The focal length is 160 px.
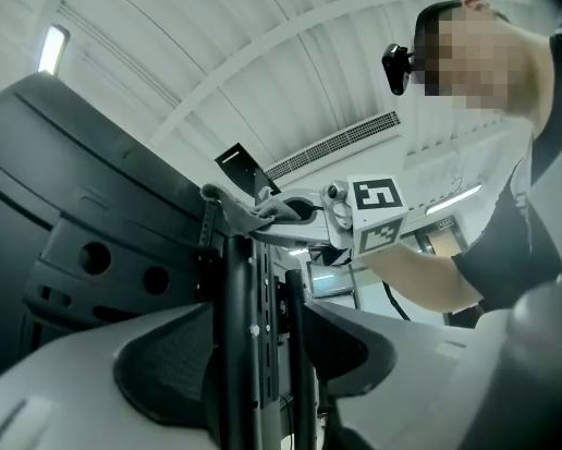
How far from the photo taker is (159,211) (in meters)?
0.252

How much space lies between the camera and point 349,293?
3373 millimetres

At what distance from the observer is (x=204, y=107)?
45.55 inches

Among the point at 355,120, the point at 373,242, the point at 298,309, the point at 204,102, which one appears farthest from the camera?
the point at 355,120

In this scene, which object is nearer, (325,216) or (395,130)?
(325,216)

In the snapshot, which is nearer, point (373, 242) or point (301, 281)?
point (373, 242)

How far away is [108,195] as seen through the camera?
6.74 inches

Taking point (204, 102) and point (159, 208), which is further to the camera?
point (204, 102)

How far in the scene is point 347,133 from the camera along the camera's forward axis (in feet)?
4.270

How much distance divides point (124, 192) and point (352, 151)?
165.4 centimetres

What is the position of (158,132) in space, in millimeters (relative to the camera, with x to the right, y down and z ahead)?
(-1081, -851, 1124)

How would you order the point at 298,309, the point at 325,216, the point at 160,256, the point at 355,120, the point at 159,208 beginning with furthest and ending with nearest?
the point at 355,120, the point at 298,309, the point at 159,208, the point at 325,216, the point at 160,256

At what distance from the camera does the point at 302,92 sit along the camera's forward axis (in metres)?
1.179

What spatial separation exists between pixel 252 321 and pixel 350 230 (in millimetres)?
167

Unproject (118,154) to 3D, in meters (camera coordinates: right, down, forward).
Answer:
(-0.294, -0.133, 0.203)

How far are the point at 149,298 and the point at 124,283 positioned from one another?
0.030 m

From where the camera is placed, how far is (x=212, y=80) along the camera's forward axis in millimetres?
907

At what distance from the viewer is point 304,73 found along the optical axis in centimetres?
104.8

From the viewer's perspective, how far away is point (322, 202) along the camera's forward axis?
234 millimetres

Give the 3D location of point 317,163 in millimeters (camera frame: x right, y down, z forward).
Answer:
(350, -571, 1501)

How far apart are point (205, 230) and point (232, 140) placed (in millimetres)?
1496

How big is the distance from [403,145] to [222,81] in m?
1.682

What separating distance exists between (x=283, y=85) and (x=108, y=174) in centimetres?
145.4
